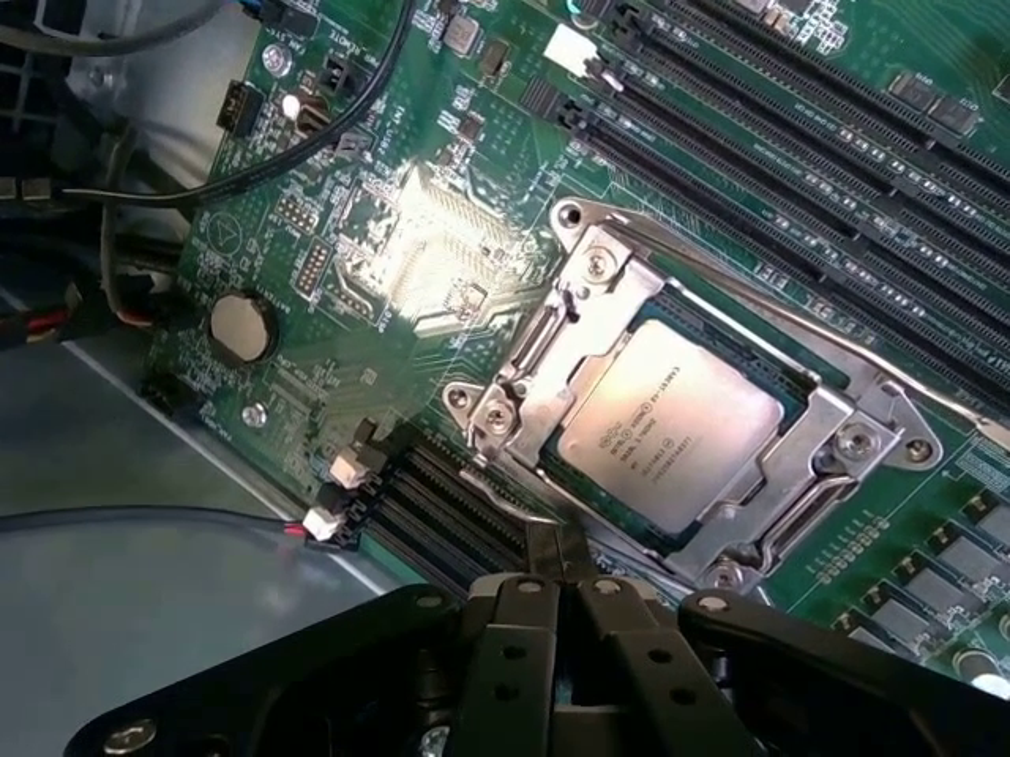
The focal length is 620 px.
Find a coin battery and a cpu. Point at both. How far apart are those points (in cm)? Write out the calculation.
Coin battery: pixel (242, 327), depth ≈ 18.2 cm
Cpu: pixel (674, 418), depth ≈ 14.5 cm
Gap in the image plane ≈ 11.9 cm
Depth gap = 18.2 - 14.5 = 3.7 cm
Straight-line distance = sqrt(gap in the image plane^2 + depth gap^2) = sqrt(11.9^2 + 3.7^2) = 12.5 cm
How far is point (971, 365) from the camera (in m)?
0.13
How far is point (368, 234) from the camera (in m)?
0.17
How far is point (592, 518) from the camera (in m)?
0.16
